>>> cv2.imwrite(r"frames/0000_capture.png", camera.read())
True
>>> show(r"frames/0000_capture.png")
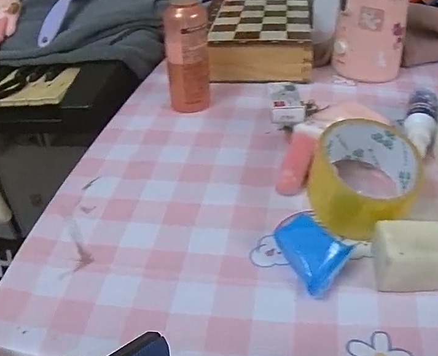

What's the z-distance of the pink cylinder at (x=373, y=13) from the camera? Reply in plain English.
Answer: Somewhere near 47.9 centimeters.
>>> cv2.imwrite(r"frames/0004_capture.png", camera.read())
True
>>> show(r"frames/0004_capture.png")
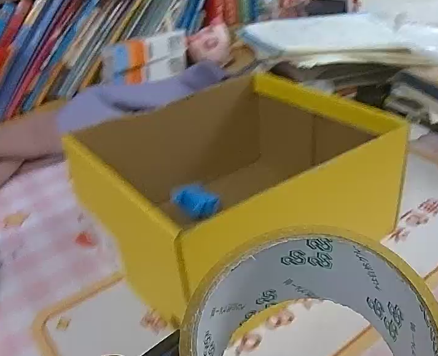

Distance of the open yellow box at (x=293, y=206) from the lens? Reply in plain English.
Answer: Roughly 31.5 centimeters.
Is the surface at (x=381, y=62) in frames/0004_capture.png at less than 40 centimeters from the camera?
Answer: No
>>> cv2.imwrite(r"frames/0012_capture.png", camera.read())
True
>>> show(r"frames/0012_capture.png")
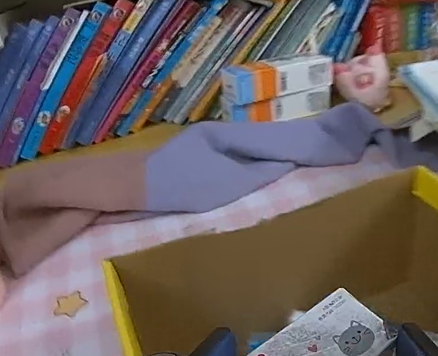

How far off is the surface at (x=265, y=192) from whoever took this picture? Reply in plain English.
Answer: I'd say 55.0 centimeters.
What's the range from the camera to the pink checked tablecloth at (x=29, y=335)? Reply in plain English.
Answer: Roughly 38.7 centimeters.
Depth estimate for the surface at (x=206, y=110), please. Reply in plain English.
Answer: Estimated at 65.8 centimeters.
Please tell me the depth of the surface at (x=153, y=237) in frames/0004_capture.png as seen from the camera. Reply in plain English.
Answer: 30.2 centimeters, roughly.
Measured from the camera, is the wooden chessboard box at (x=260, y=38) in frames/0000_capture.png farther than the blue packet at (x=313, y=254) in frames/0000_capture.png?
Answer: Yes
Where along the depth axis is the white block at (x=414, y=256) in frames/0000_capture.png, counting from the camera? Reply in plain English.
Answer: That's 26.7 centimeters.
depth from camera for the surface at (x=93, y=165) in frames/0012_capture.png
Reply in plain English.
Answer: Close to 53.5 centimeters.
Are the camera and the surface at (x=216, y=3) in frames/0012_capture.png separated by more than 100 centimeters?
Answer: No
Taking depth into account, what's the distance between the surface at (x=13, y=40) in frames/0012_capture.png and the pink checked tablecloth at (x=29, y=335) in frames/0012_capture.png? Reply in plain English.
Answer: I'd say 38.2 centimeters.
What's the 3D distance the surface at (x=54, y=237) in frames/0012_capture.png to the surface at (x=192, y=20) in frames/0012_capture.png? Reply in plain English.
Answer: I get 32.8 centimeters.
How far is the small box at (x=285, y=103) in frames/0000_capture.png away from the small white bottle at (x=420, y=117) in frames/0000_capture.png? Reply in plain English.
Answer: Roughly 13.0 centimeters.
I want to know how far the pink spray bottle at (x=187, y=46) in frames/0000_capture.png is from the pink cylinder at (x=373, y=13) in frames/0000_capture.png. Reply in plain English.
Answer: That's roughly 21.5 centimeters.
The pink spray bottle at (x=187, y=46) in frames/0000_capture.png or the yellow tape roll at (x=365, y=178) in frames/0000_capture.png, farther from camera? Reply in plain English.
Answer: The pink spray bottle is more distant.
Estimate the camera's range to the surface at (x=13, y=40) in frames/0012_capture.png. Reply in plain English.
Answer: It's 56.0 centimeters away.
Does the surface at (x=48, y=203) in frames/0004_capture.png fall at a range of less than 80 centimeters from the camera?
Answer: Yes
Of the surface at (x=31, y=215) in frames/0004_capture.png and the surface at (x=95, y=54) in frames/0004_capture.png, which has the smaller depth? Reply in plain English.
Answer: The closer one is the surface at (x=31, y=215) in frames/0004_capture.png.
